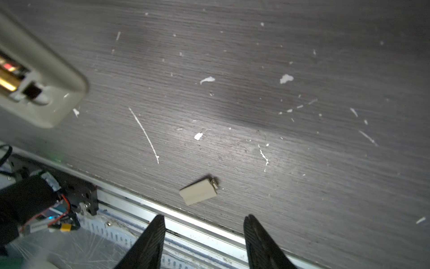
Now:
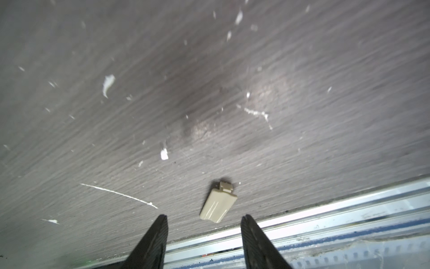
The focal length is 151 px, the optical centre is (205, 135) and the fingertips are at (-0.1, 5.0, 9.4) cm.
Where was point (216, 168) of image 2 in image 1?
[218, 168]
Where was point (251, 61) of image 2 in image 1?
[280, 132]
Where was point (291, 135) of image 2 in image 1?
[271, 183]
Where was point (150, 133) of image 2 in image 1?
[203, 119]
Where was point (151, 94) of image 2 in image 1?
[223, 103]
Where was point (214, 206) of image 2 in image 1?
[195, 191]
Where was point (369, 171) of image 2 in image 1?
[294, 239]
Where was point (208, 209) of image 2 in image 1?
[189, 190]
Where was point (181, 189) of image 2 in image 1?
[186, 164]
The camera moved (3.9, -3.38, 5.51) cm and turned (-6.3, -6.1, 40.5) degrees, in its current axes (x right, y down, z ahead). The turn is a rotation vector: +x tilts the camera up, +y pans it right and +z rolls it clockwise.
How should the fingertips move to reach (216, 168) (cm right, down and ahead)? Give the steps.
Same point in image 1: (218, 168)
Lens distortion: small
With the camera's turn undone = (218, 168) rotated by (6.3, 6.1, -40.5) degrees = (246, 131)
Parallax in y = 131 − 168 = -37 px
Pixels from centre = 131 − 135 = -4 px
Depth = (focal length × move down − pixels from centre × move ahead) / parallax = (151 × (-3.38) − (-4) × 5.51) / (-37) = (-510.38 − (-22.04)) / (-37) = -488.34 / (-37) = 13.2 cm
Right of the camera ≈ 1.0 cm
Down from the camera ≈ 2.7 cm
From the fingertips = (right, down, depth) − fingertips = (1.0, 2.7, 13.2) − (-0.1, 5.0, 9.4) = (1.1, -2.3, 3.8) cm
Would the fingertips close on that exact spot? no
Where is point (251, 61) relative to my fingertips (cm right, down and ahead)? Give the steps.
Same point in image 1: (280, 132)
Lens distortion: small
With the camera's turn undone = (280, 132) rotated by (6.3, 6.1, -40.5) degrees = (274, 58)
Parallax in x = 274 − 251 = 23 px
Pixels from centre = 274 − 205 = 69 px
Depth = (focal length × move right − pixels from centre × move ahead) / parallax = (151 × 3.9 − 69 × 5.51) / 23 = (588.9 − 380.19) / 23 = 208.71 / 23 = 9.1 cm
Right of the camera ≈ 2.8 cm
Down from the camera ≈ -4.2 cm
From the fingertips = (right, down, depth) − fingertips = (2.8, -4.2, 9.1) − (-0.1, 5.0, 9.4) = (2.9, -9.2, -0.3) cm
Would the fingertips close on that exact spot? no
